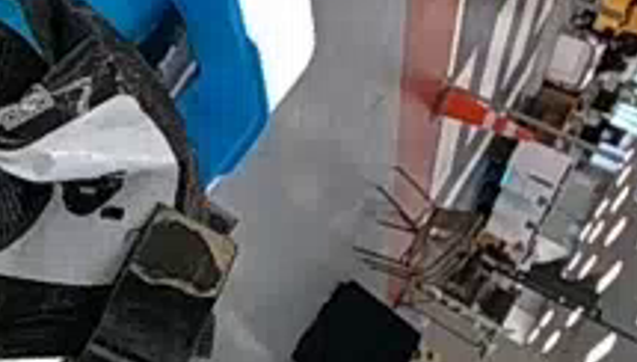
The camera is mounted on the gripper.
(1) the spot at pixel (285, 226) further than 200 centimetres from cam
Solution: yes
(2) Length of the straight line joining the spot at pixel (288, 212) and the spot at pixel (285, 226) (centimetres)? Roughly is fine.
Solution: The distance is about 12 centimetres.
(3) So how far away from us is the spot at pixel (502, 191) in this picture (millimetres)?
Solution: Roughly 8591 millimetres from the viewpoint.
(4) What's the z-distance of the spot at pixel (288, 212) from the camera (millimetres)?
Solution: 3472 millimetres or so.
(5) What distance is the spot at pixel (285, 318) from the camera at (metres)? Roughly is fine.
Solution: Roughly 4.31 metres from the viewpoint.
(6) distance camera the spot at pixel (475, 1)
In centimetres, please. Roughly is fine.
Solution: Maybe 475 centimetres.
